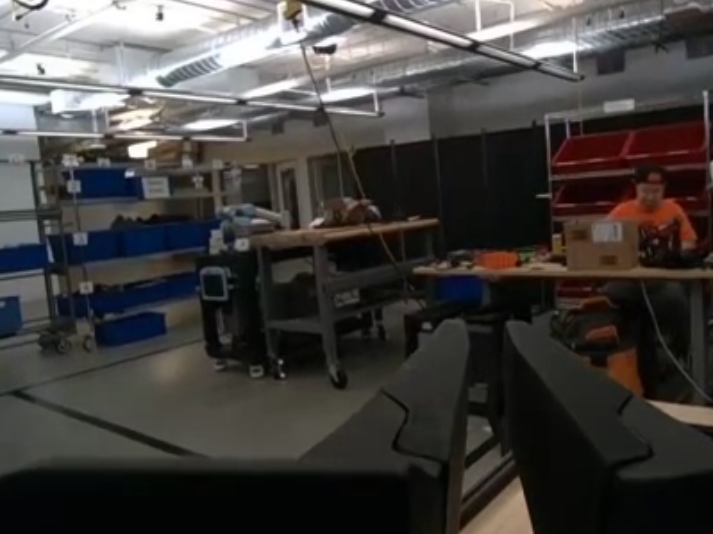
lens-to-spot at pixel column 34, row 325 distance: 591 cm
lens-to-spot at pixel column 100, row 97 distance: 614 cm
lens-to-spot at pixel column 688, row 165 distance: 339 cm
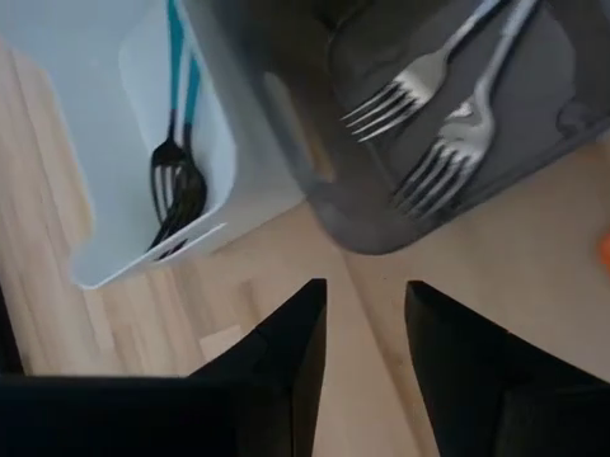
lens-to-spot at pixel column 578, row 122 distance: 17 cm
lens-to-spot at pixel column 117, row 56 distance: 32 cm
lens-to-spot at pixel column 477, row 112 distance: 19 cm
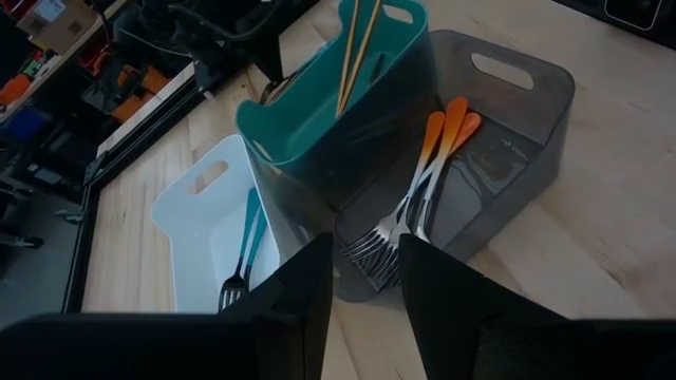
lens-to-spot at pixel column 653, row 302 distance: 19 cm
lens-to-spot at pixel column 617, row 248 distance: 21 cm
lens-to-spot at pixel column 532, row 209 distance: 25 cm
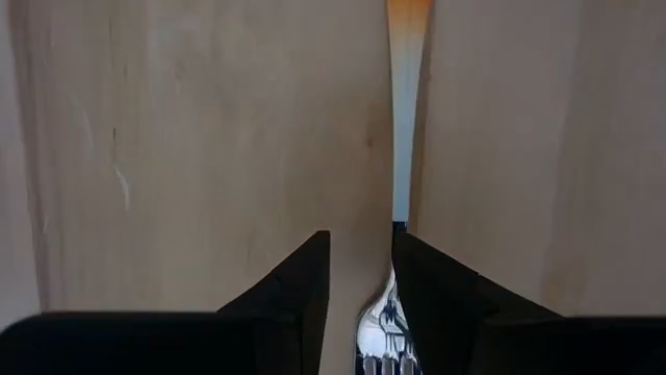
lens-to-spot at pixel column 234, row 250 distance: 12 cm
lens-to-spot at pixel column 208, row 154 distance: 11 cm
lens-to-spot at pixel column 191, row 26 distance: 11 cm
